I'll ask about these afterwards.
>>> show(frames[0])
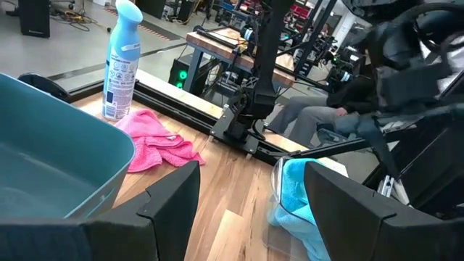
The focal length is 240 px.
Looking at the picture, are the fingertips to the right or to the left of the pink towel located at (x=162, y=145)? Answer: Right.
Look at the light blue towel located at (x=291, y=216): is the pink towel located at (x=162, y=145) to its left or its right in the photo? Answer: Left.
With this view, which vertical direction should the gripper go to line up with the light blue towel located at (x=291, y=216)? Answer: Down.
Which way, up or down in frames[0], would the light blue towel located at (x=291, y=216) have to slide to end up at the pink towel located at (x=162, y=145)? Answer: Up.
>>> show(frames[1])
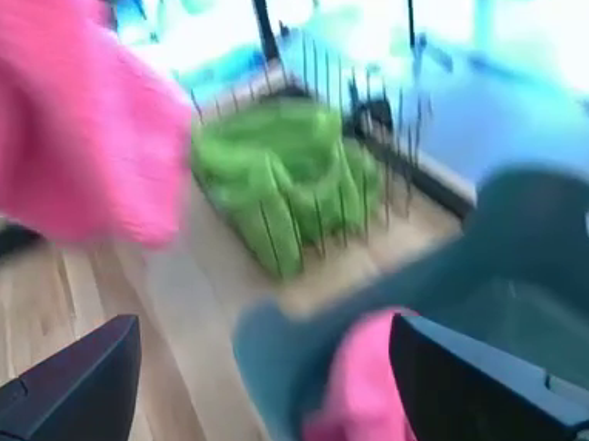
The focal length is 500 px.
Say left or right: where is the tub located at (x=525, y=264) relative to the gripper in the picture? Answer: Right.
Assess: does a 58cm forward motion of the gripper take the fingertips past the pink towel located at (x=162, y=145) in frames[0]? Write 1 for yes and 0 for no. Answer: 1
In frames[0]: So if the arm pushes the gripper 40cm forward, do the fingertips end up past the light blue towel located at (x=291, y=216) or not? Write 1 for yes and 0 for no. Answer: 1
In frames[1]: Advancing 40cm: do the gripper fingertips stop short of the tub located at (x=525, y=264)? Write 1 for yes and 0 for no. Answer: 0
